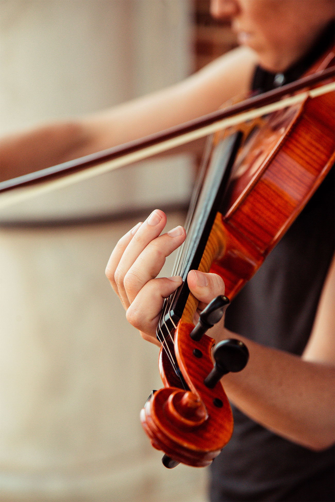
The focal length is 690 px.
max dimension of the violin pegbox (cm) = 10.1
nearest pick (the black tuning peg @ (x=227, y=360), the violin neck) = black tuning peg
distance between the violin neck @ (x=199, y=228) and the violin pegbox @ (x=203, y=397) (cm) = 16.3
